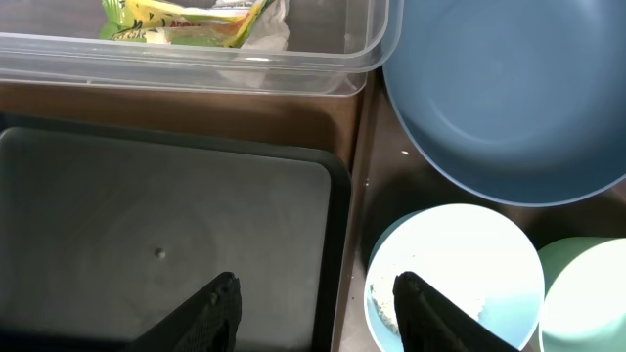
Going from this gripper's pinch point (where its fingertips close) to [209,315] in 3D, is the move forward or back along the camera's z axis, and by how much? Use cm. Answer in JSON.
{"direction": "back", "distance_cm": 2.5}

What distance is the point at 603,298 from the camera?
25.6 centimetres

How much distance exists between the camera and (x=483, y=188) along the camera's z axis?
0.21 m

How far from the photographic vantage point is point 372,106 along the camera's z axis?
240 millimetres

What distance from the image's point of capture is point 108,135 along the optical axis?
0.766ft

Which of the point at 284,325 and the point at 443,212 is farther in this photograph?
the point at 284,325

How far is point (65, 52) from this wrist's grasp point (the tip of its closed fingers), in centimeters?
14.5

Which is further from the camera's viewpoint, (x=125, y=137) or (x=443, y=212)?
(x=125, y=137)

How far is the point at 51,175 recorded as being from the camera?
9.24 inches

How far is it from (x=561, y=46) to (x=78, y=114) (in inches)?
14.63

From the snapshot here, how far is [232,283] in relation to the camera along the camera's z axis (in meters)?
0.09

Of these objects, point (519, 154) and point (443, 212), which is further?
point (519, 154)

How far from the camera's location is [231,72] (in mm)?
221

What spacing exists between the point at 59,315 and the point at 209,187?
153mm

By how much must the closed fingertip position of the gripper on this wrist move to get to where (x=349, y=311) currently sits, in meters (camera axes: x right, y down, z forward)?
(0.028, 0.073, 0.156)

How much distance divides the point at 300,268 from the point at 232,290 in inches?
6.47

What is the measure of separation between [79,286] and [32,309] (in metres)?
0.04

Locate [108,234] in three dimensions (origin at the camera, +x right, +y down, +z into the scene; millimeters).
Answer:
(-157, 44, 239)

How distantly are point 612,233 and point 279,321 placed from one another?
0.909ft

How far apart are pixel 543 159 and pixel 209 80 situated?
0.830ft

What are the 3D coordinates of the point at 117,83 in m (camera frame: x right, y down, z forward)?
(-0.146, -0.069, 0.233)

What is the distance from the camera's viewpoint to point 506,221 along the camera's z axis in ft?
0.67

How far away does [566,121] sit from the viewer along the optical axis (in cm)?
24.1

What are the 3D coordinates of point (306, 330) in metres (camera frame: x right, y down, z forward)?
(-0.007, 0.122, 0.250)

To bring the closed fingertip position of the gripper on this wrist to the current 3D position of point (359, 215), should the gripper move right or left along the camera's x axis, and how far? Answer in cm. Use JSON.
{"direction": "right", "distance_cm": 3.5}
